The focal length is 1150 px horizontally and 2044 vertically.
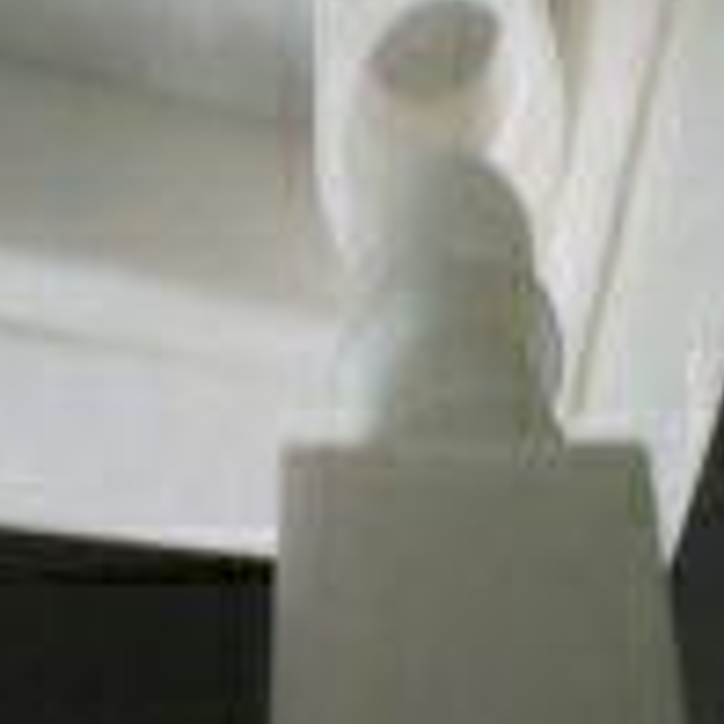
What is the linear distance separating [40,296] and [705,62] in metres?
0.093

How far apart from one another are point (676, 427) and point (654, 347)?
0.035 feet

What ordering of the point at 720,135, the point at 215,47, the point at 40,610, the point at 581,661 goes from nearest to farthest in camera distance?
the point at 581,661
the point at 720,135
the point at 215,47
the point at 40,610

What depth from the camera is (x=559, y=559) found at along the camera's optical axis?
7.9cm

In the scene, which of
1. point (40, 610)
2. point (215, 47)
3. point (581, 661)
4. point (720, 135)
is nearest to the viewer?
point (581, 661)

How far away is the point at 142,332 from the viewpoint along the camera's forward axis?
16.5cm

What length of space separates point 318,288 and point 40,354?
4.0cm

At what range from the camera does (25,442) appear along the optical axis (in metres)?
0.171

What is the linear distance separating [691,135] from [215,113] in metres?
0.071

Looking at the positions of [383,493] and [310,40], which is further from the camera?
[310,40]

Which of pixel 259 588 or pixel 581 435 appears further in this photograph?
pixel 259 588

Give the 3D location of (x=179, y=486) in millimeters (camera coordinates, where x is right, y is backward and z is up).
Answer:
(-28, -176, -11)

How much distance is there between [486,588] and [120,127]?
0.350ft

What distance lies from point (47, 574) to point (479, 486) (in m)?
0.151

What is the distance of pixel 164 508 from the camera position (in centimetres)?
17.7

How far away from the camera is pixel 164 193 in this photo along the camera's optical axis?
167 millimetres

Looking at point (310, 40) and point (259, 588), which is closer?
point (310, 40)

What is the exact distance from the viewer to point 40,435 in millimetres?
171

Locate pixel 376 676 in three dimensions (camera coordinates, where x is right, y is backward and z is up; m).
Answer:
(0.001, -0.076, -0.012)

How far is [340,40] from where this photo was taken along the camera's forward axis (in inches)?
5.92

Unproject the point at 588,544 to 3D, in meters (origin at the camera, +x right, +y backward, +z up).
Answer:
(0.016, -0.080, -0.007)

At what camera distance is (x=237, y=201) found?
0.170 m

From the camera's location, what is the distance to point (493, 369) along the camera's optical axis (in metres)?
0.093
